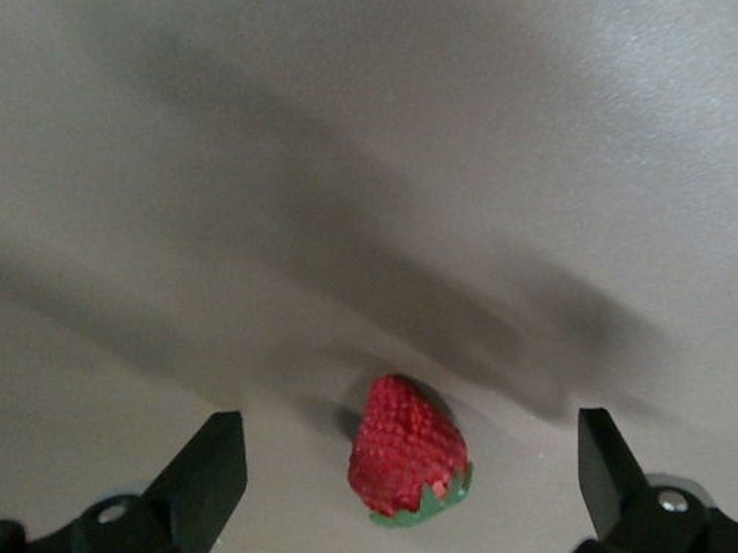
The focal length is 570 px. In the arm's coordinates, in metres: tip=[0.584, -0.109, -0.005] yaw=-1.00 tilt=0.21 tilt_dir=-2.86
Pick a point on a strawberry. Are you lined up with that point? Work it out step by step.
Strawberry: at (408, 465)
Spot straight below the gripper: (412, 418)
Gap right in the image ~ 0.001 m
Gap up in the image ~ 0.004 m
Image right, in the arm's axes = (cos(yaw), sin(yaw)) = (cos(-1.00), sin(-1.00)) = (0.540, -0.841)
Image up, in the arm's axes = (-sin(yaw), cos(yaw)) = (0.841, 0.540)
Move = gap right * image right + gap up * image up = 0.001 * (0.540, -0.841) + 0.004 * (0.841, 0.540) = (0.004, 0.001) m
New position = tip + move = (0.584, -0.109) + (0.004, 0.001) = (0.588, -0.108) m
Length of the move = sqrt(0.004**2 + 0.001**2) = 0.004 m
Lined up (within 0.02 m)? 0.004 < 0.02, so yes
